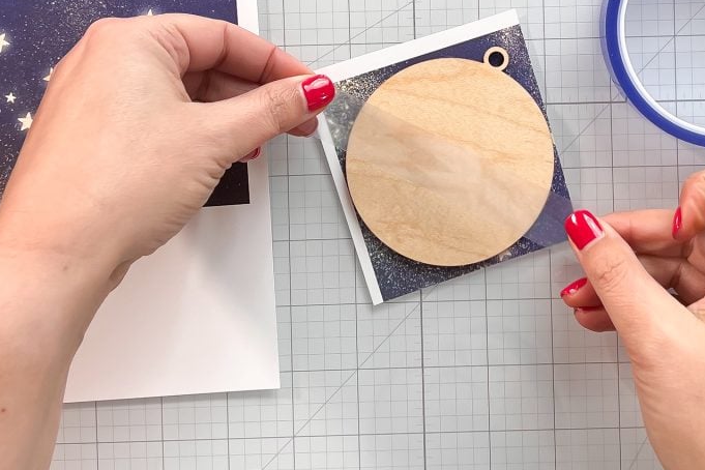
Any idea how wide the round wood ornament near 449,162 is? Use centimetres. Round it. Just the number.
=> 8
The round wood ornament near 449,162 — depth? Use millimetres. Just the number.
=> 398
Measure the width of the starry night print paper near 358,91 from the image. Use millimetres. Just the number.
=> 93
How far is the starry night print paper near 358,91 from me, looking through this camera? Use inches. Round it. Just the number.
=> 16
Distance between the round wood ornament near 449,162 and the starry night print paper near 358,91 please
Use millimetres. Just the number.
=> 44
